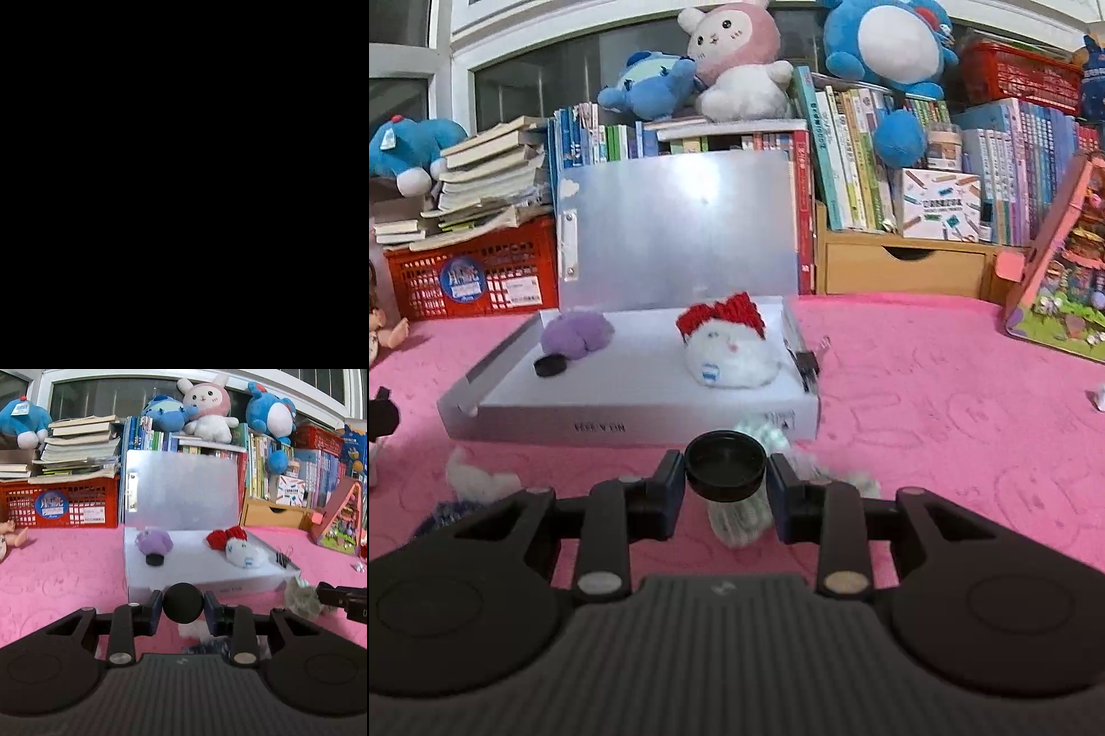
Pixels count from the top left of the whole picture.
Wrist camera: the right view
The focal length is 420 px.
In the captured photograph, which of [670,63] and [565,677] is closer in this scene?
[565,677]

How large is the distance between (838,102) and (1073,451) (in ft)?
1.730

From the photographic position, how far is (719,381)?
337mm

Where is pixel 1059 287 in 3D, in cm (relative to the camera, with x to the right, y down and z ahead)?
(38.0, -9.3, 38.3)

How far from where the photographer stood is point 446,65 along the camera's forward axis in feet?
1.914

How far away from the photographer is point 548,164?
505 mm

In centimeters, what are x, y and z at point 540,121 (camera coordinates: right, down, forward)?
(-27.3, -34.6, 47.3)

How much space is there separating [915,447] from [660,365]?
0.239m

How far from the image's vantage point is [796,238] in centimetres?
52.6

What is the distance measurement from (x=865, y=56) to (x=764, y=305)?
403 mm

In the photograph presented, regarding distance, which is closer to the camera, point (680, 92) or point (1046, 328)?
point (1046, 328)

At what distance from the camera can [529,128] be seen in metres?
0.461

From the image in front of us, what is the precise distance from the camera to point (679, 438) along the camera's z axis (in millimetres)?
286

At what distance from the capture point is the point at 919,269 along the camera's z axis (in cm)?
52.6

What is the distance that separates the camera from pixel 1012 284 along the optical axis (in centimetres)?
48.8

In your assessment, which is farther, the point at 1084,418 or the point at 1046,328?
the point at 1046,328

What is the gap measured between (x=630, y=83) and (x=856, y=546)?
2.175 feet
